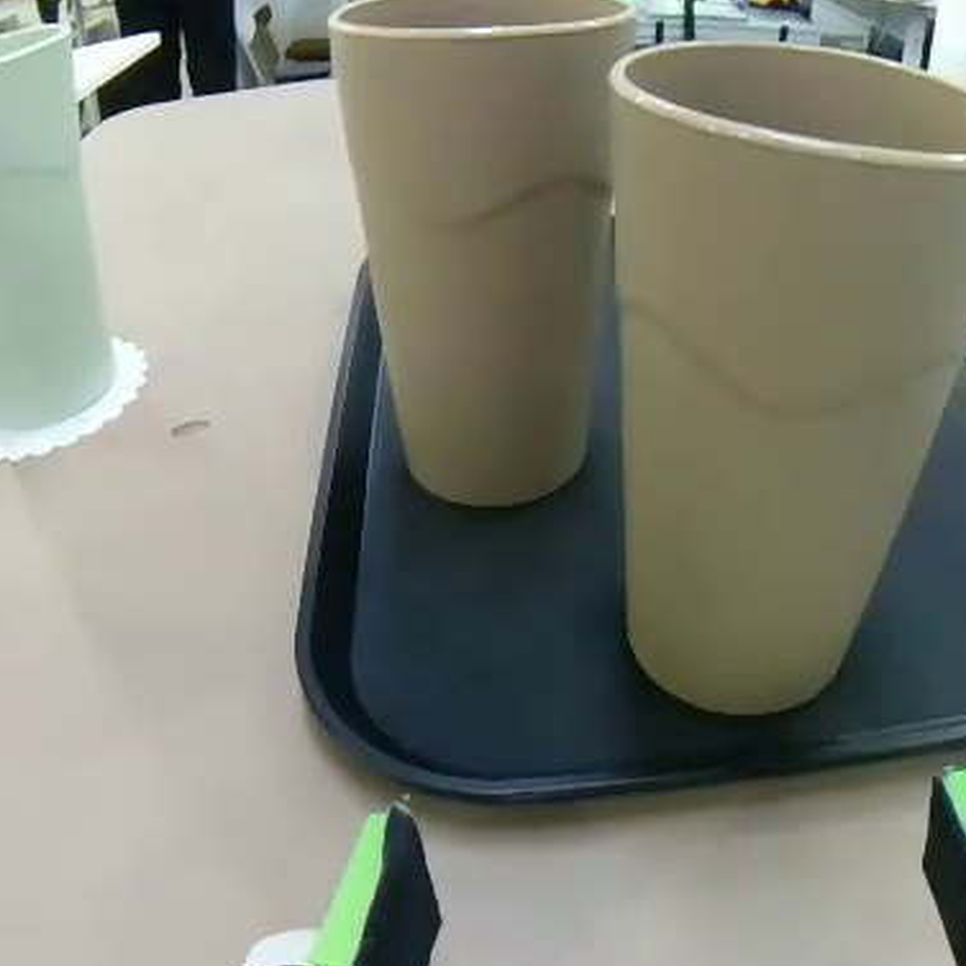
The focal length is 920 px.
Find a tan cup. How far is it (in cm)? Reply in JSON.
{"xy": [816, 203], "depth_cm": 14.5}
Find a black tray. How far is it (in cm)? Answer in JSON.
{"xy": [465, 659], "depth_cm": 26.1}
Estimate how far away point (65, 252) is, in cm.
30.9
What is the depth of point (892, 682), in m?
0.259
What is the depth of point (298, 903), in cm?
20.3
